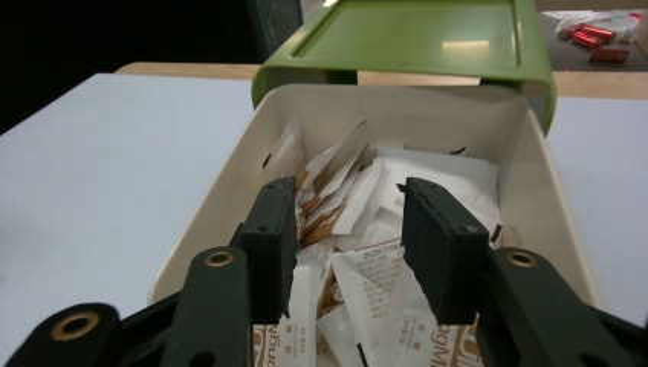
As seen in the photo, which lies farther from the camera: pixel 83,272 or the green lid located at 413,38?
Pixel 83,272 sits farther back.
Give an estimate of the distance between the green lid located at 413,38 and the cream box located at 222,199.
About 140 millimetres apart.
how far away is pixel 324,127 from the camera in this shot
It's about 200 millimetres away.
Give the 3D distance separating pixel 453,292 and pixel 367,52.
About 148 millimetres apart.
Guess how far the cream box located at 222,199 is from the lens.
It's roughly 147 millimetres from the lens.
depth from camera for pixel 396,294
Roughly 142 millimetres from the viewpoint.
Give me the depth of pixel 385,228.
Roughly 158 millimetres from the viewpoint.
